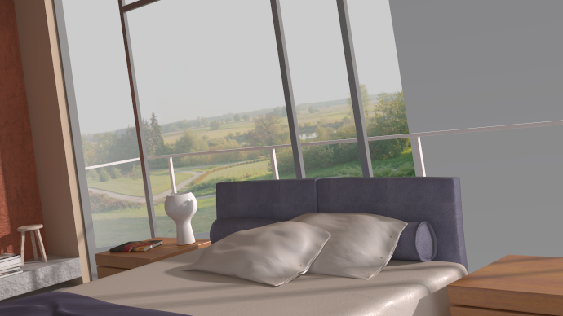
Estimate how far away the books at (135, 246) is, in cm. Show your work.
Endpoints: (110, 248), (161, 244)
Real size: about 35.3 cm
Size in pixels = sqrt((161 - 110)^2 + (248 - 244)^2) = 51 px
Focal length: about 720 px
Distance from the camera = focal length * real size / size in pixels = 720 * 35.3 / 51 = 498.4 cm
